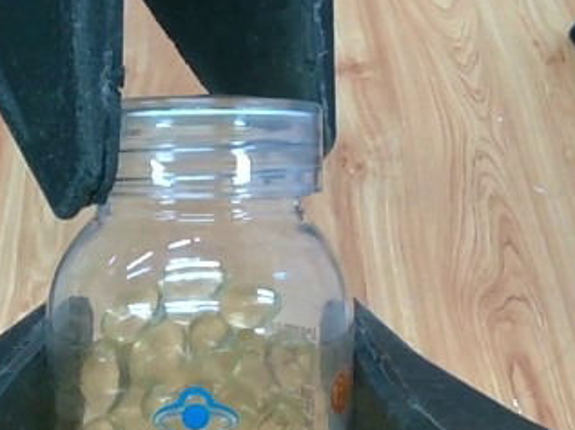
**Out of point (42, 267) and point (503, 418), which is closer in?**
Point (503, 418)

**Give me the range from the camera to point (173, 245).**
0.097 meters

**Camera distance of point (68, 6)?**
0.089 meters

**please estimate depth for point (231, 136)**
0.098 meters

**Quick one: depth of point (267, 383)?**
0.096 meters

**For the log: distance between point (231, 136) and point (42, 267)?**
0.323 meters

